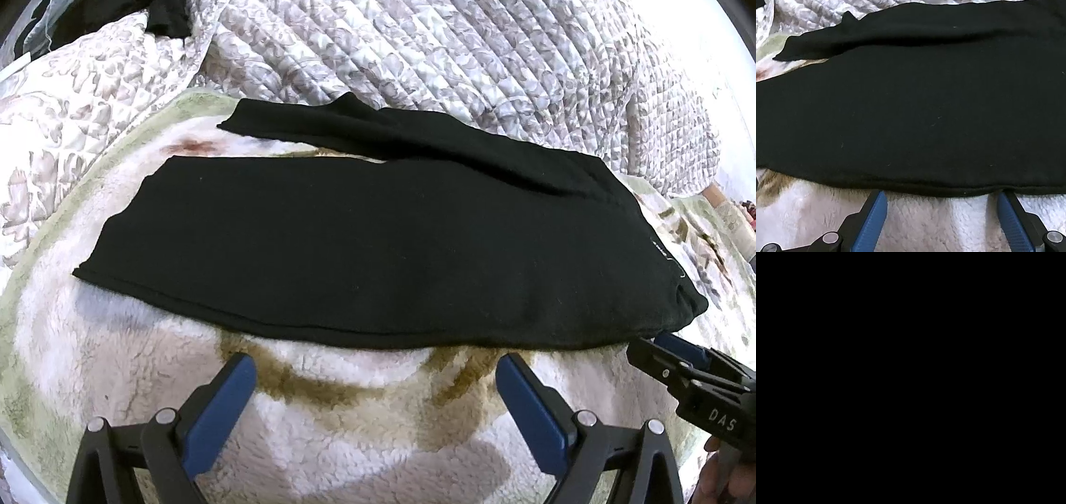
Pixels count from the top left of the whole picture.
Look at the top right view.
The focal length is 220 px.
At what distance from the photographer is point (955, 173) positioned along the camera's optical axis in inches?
4.79

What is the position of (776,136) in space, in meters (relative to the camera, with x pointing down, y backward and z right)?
(0.008, -0.193, -0.137)

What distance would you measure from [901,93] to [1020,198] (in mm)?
127

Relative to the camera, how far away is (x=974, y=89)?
0.566ft

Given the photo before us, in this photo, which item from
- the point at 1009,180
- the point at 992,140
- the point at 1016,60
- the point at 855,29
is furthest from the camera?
the point at 855,29

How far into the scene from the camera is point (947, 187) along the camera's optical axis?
11.7 centimetres

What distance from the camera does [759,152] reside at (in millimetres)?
185

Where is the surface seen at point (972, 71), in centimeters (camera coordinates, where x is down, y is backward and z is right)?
(-5.0, -19.1, 5.5)

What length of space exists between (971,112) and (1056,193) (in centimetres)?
8.2

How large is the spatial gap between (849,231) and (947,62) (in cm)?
17.9

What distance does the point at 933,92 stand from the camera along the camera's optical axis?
0.592 feet

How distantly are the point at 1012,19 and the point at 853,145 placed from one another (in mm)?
252

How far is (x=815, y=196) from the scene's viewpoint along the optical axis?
142 millimetres

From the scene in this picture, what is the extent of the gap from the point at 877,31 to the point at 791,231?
0.805 feet

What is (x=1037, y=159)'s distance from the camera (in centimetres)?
11.2

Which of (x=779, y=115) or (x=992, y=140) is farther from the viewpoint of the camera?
(x=779, y=115)

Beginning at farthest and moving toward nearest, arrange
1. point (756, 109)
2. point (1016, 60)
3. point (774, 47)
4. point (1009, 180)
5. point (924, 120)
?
point (774, 47) > point (756, 109) > point (1016, 60) > point (924, 120) > point (1009, 180)

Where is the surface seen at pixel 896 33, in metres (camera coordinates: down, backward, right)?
(-0.115, -0.258, -0.020)

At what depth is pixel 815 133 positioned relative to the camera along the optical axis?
0.587 ft

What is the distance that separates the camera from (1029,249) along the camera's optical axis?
6.0cm

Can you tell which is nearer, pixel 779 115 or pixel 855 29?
pixel 779 115

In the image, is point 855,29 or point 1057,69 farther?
point 855,29

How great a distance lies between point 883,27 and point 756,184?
0.237 metres
